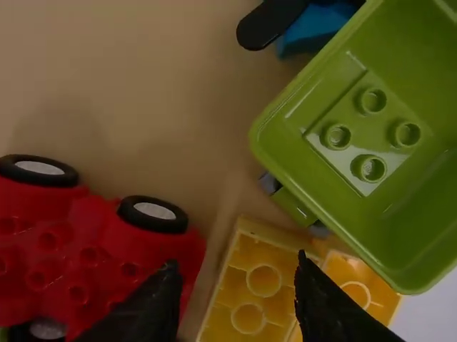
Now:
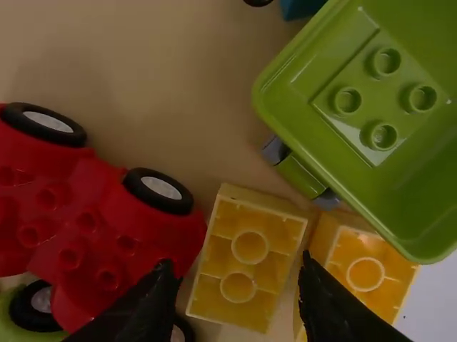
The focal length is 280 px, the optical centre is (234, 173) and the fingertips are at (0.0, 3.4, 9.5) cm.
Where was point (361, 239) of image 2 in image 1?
[349, 264]
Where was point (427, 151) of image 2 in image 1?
[413, 183]
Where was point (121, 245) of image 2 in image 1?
[124, 274]
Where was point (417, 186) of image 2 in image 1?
[404, 216]
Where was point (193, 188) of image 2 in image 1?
[188, 210]
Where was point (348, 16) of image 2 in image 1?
[338, 60]
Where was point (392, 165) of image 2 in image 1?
[380, 196]
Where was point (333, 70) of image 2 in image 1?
[324, 106]
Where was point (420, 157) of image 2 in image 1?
[407, 188]
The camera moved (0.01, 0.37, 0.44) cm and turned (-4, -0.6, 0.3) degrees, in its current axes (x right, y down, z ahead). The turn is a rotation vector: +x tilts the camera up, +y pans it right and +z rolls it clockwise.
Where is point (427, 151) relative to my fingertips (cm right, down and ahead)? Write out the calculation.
Match in image 1: (413, 183)
Lens distortion: small, but the shift is too small to rely on once the turn is undone
Estimated depth ≈ 8.9 cm
Right of the camera = (x - centre x) × depth / focal length = (427 - 234) × 8.9 / 280 = 6.1 cm
Down from the camera = (y - centre y) × depth / focal length = (151 - 173) × 8.9 / 280 = -0.7 cm
From the fingertips = (right, down, depth) - fingertips = (6.1, -0.7, 8.9) - (0.0, 3.4, 9.5) = (6.1, -4.1, -0.6) cm
Would the fingertips close on that exact spot? no
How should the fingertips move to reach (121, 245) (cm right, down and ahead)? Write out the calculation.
Match in image 1: (124, 274)
Lens distortion: small
Corrected for the turn = (124, 274) rotated by (4, 0.6, -0.3) degrees = (130, 253)
Parallax in x = 130 - 121 = 9 px, too small to triangulate
Estimated depth ≈ 9.4 cm
Right of the camera = (x - centre x) × depth / focal length = (121 - 234) × 9.4 / 280 = -3.8 cm
Down from the camera = (y - centre y) × depth / focal length = (245 - 173) × 9.4 / 280 = 2.4 cm
From the fingertips = (right, down, depth) - fingertips = (-3.8, 2.4, 9.4) - (0.0, 3.4, 9.5) = (-3.8, -1.0, -0.1) cm
Would the fingertips close on that exact spot? maybe
